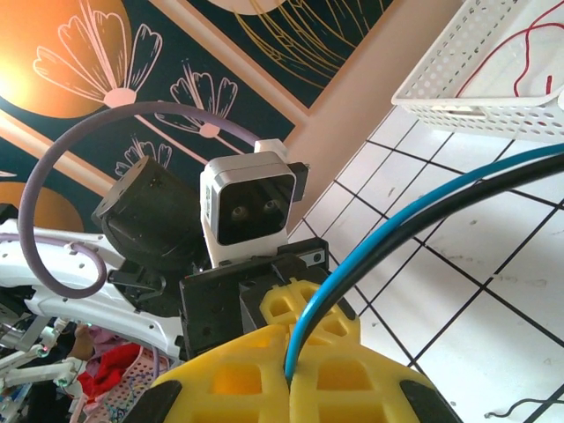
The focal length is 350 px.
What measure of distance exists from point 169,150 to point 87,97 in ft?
0.547

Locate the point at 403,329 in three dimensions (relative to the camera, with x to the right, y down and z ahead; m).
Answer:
(0.132, 0.124, 0.378)

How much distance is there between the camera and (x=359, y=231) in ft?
1.776

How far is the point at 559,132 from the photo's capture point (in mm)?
329

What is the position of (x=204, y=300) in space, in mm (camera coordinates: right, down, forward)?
(-42, 46, 187)

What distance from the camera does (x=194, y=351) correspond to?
19.6 centimetres

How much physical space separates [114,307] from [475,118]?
1.591 ft

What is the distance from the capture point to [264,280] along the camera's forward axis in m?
0.190

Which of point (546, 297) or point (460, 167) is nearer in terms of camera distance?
point (546, 297)

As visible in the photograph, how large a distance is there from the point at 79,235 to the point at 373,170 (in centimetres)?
45.5

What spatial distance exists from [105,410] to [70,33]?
75.8cm

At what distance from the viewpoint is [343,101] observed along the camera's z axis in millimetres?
729

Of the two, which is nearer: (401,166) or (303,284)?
(303,284)

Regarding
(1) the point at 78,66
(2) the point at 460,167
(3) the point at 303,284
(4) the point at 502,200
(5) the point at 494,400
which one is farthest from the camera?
(1) the point at 78,66

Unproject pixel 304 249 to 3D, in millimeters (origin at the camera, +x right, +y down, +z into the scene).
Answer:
(15, 22, 226)

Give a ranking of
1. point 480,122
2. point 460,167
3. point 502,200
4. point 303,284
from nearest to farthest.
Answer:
point 303,284, point 502,200, point 480,122, point 460,167

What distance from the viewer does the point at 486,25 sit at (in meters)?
0.517

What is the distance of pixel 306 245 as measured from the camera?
228 mm

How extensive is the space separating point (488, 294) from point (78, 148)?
688 mm

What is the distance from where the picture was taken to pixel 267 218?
0.622 feet

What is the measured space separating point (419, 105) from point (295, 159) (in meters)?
0.332

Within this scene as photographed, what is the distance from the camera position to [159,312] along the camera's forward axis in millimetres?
308

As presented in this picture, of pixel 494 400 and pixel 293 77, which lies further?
pixel 293 77
